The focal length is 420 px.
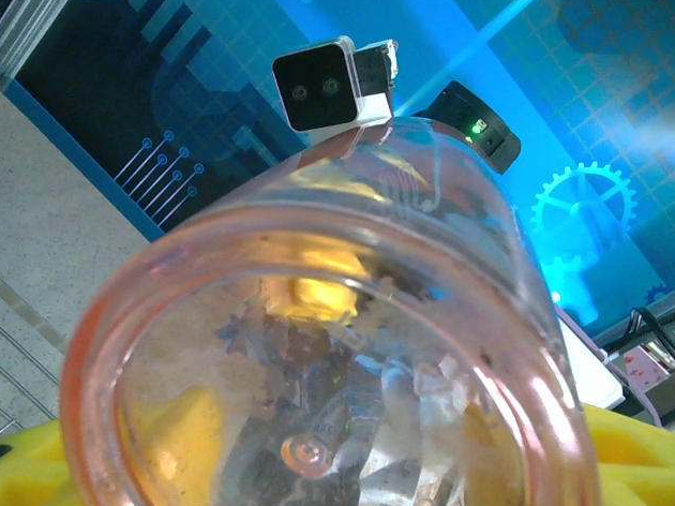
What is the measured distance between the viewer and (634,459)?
6.2 centimetres

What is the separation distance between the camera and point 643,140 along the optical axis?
2.001ft

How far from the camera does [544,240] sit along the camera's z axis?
67.7 centimetres

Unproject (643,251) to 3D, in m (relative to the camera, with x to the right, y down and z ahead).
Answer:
(0.492, -0.003, 0.662)

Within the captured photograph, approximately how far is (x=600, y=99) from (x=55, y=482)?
0.734 metres

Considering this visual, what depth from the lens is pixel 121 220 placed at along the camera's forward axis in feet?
2.226

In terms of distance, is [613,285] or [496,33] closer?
[496,33]

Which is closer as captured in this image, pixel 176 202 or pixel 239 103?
pixel 239 103

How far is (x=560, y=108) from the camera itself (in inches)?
24.06

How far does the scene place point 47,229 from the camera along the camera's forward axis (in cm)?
55.1

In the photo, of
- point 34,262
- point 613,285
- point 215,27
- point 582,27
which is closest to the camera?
point 34,262

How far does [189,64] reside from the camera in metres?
0.667

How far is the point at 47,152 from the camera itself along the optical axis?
64.4cm

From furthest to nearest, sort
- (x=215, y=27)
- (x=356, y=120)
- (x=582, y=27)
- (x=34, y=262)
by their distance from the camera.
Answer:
(x=215, y=27) > (x=582, y=27) > (x=34, y=262) > (x=356, y=120)

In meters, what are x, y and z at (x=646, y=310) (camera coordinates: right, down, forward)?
(0.495, 0.092, 0.659)

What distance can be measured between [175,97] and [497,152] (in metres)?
0.584

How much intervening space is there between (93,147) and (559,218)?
2.621ft

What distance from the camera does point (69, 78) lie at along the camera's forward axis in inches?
27.54

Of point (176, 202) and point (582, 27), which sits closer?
point (582, 27)

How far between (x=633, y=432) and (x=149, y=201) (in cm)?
79.0

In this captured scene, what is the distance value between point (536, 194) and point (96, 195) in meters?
0.703

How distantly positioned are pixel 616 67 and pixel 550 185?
18.3 cm

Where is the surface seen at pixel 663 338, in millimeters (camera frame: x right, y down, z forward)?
(498, 130, 627)
